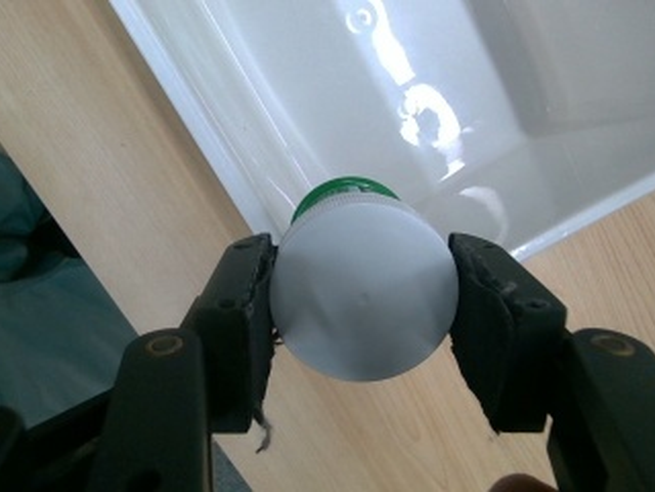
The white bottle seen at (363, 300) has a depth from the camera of 91 millimeters.
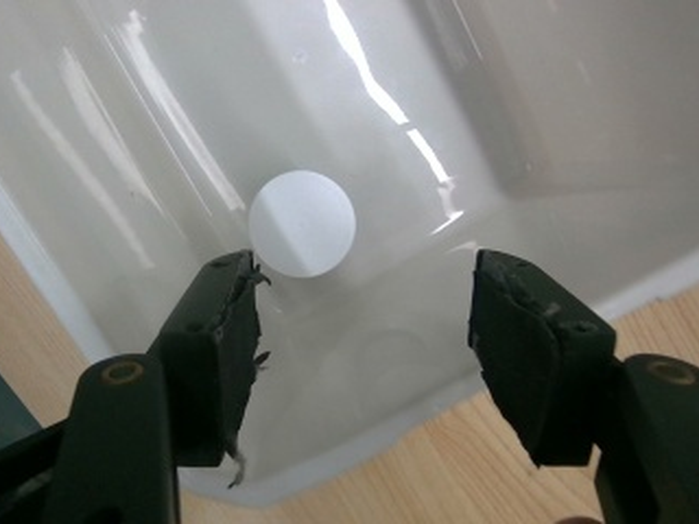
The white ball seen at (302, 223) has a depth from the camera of 178 millimeters.
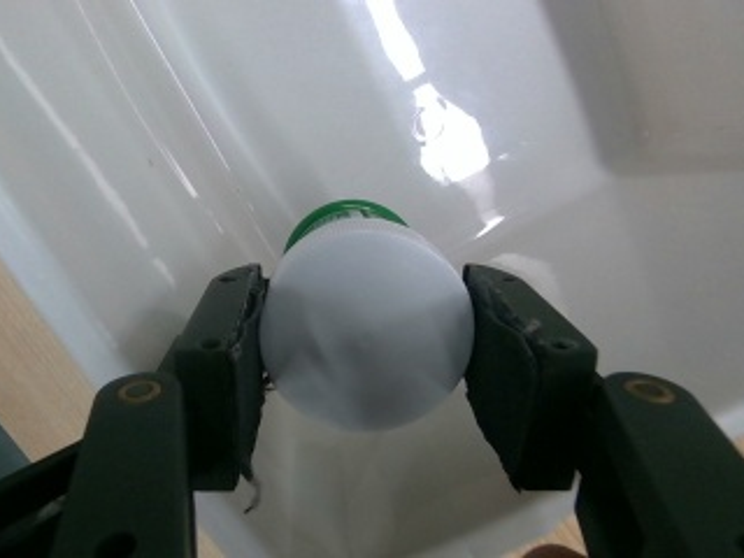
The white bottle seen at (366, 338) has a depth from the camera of 90 millimeters.
